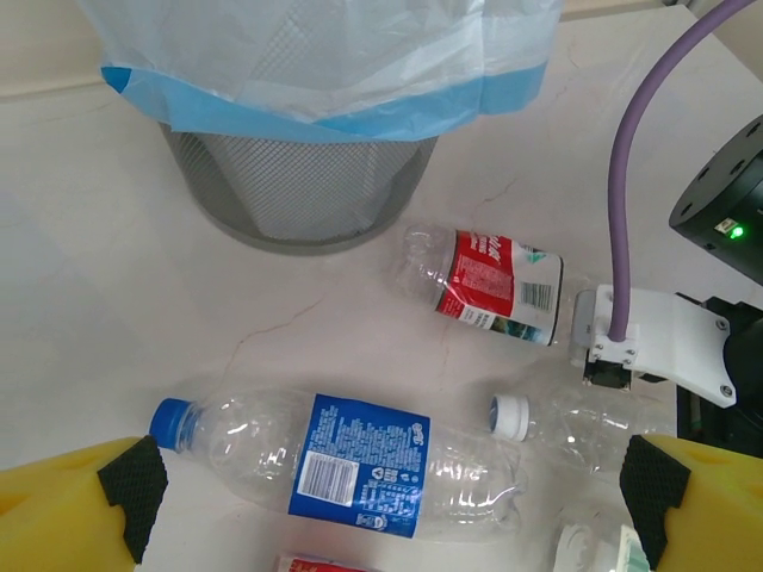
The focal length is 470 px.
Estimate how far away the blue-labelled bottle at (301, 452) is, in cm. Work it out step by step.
Real size ≈ 23.2 cm
Endpoints: (151, 423), (516, 495)
Apparent size = √((516 − 151)² + (495 − 423)²) = 372 px
Distance from the camera = focal length × real size / apparent size = 470 × 23.2 / 372 = 29.3 cm
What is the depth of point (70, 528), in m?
0.07
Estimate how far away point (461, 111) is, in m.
0.25
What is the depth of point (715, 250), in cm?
18.9
